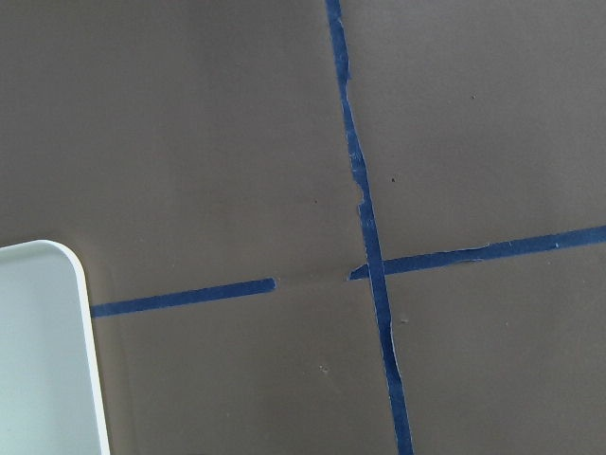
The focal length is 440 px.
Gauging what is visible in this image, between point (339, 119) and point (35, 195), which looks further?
point (35, 195)

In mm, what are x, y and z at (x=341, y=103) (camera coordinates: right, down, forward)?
(26, -86, 307)

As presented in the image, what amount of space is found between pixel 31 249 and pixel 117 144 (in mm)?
110

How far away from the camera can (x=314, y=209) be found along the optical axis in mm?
309

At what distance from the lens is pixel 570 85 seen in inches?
10.92

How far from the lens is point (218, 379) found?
0.321m

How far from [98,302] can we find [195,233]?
9.8 cm

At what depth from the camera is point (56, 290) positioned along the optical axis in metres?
0.348

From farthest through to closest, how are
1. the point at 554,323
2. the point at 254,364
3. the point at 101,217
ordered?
the point at 101,217 > the point at 254,364 > the point at 554,323

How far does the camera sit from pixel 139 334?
33.4cm

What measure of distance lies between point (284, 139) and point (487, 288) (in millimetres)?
171

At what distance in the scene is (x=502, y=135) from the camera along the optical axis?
285 millimetres

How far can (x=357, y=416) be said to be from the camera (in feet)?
0.984

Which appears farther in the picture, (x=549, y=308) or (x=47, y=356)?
(x=47, y=356)

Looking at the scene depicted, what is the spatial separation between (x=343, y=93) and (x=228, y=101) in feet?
0.279

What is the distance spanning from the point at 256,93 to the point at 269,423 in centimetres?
23.8

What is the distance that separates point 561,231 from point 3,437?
17.69 inches

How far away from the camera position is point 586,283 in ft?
0.896

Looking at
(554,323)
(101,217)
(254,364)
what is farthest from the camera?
(101,217)

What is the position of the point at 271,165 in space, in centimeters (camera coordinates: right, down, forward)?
(-2.4, -4.4, 31.6)

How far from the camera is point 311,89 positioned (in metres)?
0.311

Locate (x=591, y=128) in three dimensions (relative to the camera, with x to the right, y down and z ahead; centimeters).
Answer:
(18.1, -6.1, 27.4)

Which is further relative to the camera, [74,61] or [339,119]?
[74,61]
